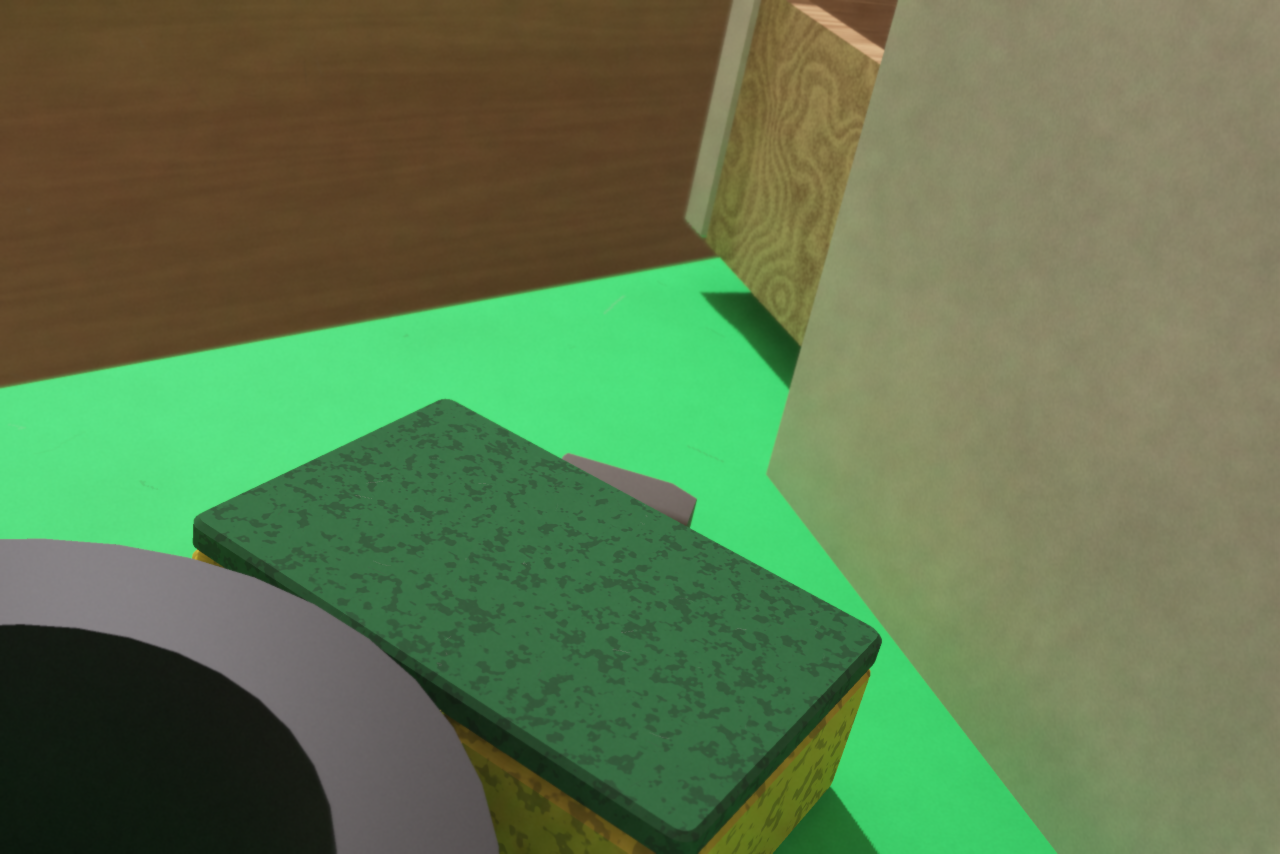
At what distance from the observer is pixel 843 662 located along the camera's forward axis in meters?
0.22

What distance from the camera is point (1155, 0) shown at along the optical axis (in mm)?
218

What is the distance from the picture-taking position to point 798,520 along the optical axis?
32.2 centimetres

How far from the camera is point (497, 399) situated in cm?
34.3

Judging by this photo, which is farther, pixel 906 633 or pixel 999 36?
pixel 906 633

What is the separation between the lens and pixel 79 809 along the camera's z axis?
0.638 ft

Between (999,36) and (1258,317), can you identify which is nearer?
(1258,317)

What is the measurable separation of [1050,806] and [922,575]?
5.2 centimetres

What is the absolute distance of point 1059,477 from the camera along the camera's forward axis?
0.793ft

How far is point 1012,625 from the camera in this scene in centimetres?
25.5

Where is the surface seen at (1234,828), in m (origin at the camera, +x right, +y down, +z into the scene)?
(0.088, 0.060, 0.209)

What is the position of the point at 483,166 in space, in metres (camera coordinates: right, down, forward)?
(-0.066, -0.110, 0.594)

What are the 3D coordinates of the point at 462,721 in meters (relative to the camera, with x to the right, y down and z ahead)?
(-0.025, 0.042, 0.202)

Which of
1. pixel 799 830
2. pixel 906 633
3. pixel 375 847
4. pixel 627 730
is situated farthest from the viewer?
pixel 906 633

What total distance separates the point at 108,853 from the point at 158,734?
0.03 m

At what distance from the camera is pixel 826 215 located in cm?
35.3

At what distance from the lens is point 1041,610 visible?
0.25 metres

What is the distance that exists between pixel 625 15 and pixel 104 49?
8.91 inches

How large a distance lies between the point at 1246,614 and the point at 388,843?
0.13 m

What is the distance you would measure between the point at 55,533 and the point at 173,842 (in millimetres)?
95

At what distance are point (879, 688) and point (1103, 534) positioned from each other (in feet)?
0.20

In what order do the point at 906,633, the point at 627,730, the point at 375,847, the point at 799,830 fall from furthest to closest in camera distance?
1. the point at 906,633
2. the point at 799,830
3. the point at 627,730
4. the point at 375,847

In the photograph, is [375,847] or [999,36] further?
[999,36]
